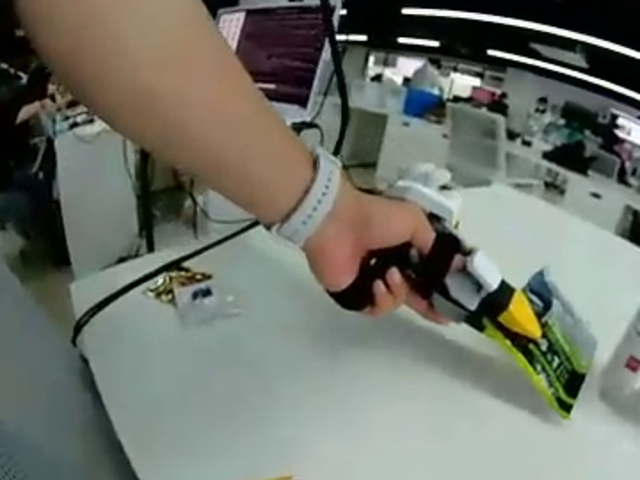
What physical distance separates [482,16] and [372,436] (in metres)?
5.563

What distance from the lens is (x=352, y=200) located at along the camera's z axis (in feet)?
0.892

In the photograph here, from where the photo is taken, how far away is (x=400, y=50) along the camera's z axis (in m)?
5.253

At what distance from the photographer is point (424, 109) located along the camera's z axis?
9.370ft

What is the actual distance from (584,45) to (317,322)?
5.592 metres

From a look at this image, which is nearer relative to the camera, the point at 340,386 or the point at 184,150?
the point at 184,150

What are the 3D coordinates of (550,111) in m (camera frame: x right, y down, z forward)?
(3.166, -2.070, 4.552)

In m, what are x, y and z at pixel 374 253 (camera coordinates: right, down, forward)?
(0.042, 0.010, 0.289)

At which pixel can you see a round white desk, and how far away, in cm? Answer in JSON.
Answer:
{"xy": [404, 475], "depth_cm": 20.4}

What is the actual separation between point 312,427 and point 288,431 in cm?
1.7

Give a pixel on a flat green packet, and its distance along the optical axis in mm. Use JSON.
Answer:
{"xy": [560, 344], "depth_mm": 262}

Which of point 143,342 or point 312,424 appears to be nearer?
point 312,424

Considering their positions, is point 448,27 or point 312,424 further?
point 448,27

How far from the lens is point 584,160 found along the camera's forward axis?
6.930 feet

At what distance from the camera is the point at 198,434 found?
0.226m

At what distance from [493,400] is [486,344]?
3.19 inches

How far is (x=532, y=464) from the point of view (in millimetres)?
204

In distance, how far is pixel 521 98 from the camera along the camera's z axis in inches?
187.47

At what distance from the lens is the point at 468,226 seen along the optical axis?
2.147 feet
